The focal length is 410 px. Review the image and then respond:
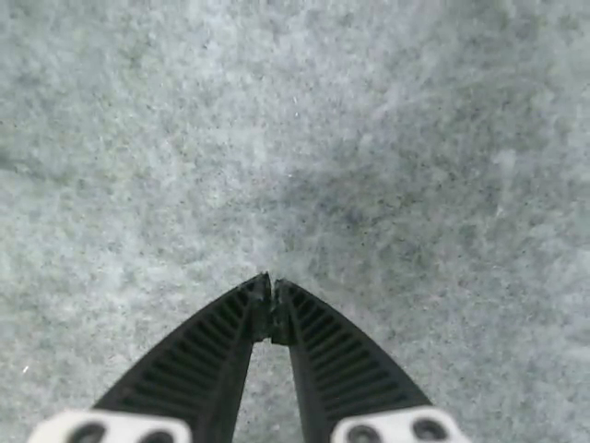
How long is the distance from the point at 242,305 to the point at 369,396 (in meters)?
0.044

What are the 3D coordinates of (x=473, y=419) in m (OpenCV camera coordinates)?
(0.060, 0.070, 0.148)

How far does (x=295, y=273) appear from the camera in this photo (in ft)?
0.459

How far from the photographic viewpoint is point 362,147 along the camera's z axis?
0.444 feet

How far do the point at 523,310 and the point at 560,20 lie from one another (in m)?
0.093

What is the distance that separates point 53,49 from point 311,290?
11.4 cm

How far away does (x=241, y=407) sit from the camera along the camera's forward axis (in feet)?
0.480

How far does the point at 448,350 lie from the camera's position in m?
0.144

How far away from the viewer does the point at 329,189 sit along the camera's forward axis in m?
0.137

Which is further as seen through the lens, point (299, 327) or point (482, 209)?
point (482, 209)

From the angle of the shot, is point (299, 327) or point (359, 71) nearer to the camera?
point (299, 327)

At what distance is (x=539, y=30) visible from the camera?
129mm

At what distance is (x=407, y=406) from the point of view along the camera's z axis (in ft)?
0.265

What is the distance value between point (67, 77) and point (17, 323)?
8.5cm

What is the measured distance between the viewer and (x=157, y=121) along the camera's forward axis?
13.6cm

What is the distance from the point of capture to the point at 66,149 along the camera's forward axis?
137 millimetres

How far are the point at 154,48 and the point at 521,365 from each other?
16.2cm

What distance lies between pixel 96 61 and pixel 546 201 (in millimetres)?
152

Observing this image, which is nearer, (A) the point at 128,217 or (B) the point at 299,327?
(B) the point at 299,327

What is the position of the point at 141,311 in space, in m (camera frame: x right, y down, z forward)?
(-0.055, 0.031, 0.142)

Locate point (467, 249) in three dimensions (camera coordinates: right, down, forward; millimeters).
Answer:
(54, 9, 139)
